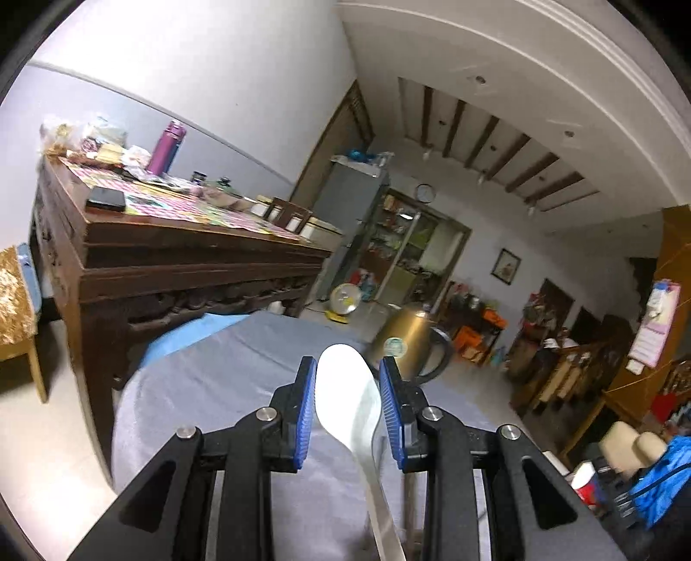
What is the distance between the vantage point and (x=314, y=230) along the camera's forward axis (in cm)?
190.1

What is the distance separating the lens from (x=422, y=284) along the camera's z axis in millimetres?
5075

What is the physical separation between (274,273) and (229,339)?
0.291m

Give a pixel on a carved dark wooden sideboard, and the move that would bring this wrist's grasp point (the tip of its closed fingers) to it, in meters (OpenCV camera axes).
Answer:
[182,276], offset (-0.284, -0.069, 0.269)

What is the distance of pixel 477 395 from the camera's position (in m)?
2.604

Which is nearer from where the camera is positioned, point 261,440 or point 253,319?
point 261,440

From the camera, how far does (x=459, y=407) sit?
0.683 metres

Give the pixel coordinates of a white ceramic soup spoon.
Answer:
[350, 401]

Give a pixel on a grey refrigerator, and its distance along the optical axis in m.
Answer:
(350,225), 3.072 m

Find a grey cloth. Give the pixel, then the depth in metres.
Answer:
(225, 380), 0.384 metres

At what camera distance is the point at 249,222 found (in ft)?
2.266

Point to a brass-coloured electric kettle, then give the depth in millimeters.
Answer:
(406, 341), 638 millimeters

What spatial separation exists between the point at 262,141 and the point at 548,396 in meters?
4.078

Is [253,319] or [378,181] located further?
[378,181]

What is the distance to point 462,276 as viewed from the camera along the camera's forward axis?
4.554 meters

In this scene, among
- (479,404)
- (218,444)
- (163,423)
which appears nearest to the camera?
(218,444)

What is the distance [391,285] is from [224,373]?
4.968 meters

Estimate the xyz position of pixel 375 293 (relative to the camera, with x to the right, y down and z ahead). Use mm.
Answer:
(562, -47, 4862)

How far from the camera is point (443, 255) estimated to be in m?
4.866

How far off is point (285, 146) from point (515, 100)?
215.5 centimetres

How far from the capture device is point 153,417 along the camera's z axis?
23.8 centimetres

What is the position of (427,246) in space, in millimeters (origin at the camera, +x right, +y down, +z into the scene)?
(1601, -965, 4925)
